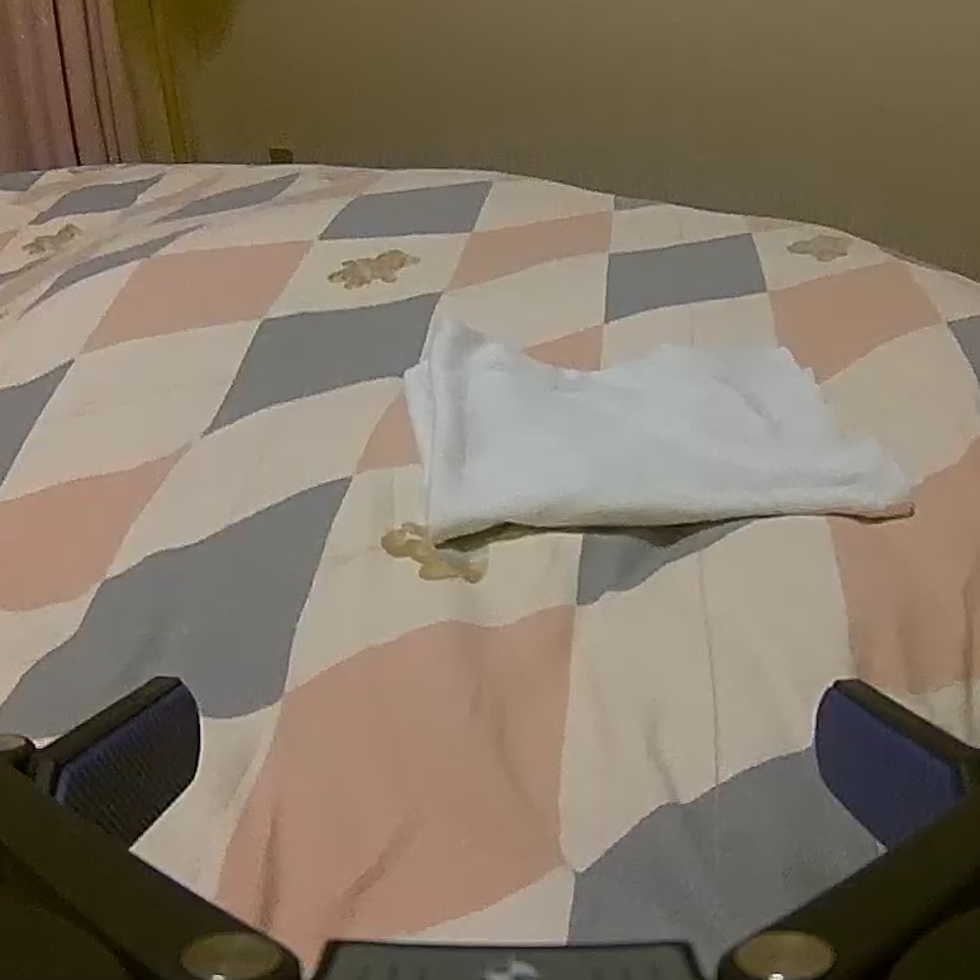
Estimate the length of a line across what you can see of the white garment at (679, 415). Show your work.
Real size: about 23.7 cm
Endpoints: (414, 430), (828, 407)
Size in the image = sqrt((828 - 414)^2 + (430 - 407)^2) = 415 px
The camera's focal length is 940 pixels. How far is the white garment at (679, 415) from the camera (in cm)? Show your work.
Depth = focal length * real size / size in the image = 940 * 23.7 / 415 = 53.7 cm
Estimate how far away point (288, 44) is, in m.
2.111
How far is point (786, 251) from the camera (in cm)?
75.5
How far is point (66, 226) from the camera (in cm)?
107.0
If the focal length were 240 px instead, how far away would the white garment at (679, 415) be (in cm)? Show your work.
Depth = focal length * real size / size in the image = 240 * 23.7 / 415 = 13.7 cm
